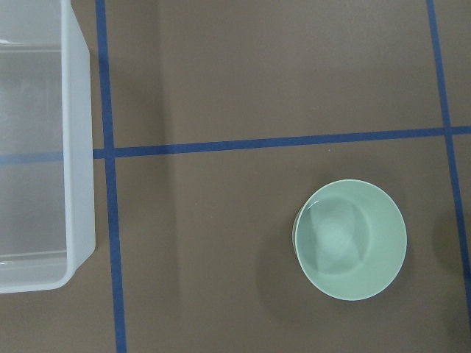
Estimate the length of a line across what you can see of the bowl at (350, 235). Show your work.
Actual size ≈ 11.9 cm
Edge pixels: (324, 186), (377, 292)
Size in pixels = √((377 - 324)² + (292 - 186)²) = 119 px
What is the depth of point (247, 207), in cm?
37.2
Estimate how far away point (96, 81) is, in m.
0.359
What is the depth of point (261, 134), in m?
0.381
